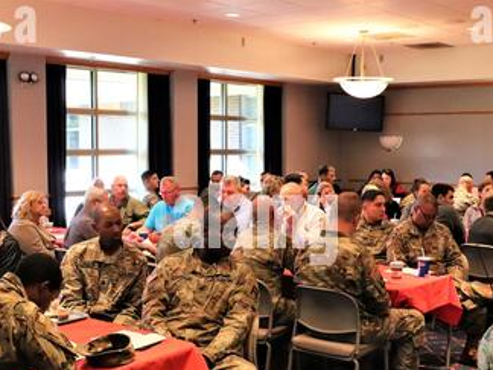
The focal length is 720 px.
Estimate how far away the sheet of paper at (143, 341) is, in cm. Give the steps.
Opposite edges: (116, 332), (165, 337)
Real size ≈ 22.3 cm
Size in the image = √((165 − 116)² + (337 − 332)²) = 49 px
Distance from the camera = focal length × real size ÷ size in the image = 720 × 22.3 ÷ 49 = 327.7 cm
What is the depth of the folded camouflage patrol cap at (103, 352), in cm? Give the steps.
Opposite edges: (84, 358), (132, 344)
Real size ≈ 20.7 cm
Size in the image = √((132 − 84)² + (358 − 344)²) = 50 px
Distance from the camera = focal length × real size ÷ size in the image = 720 × 20.7 ÷ 50 = 298.1 cm
